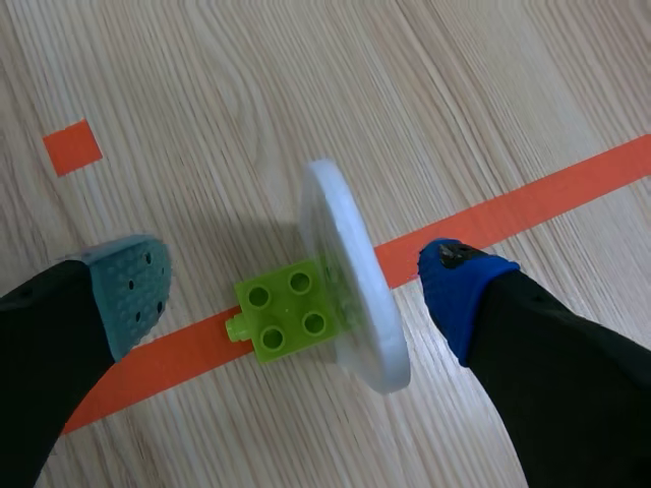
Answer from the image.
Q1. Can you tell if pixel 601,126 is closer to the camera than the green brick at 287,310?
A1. no

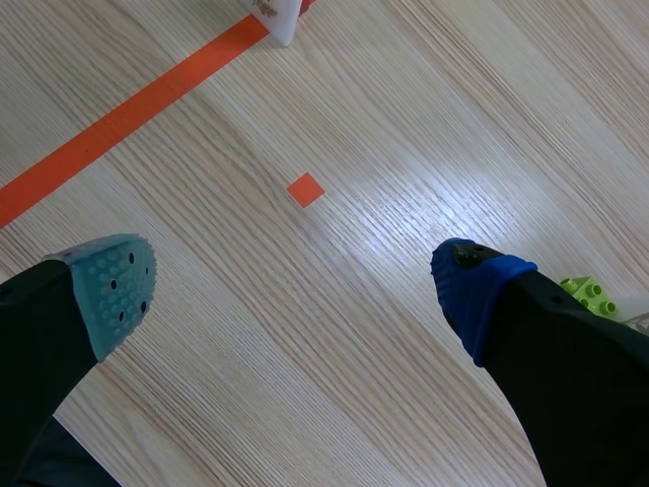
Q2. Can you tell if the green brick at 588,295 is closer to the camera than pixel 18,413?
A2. no

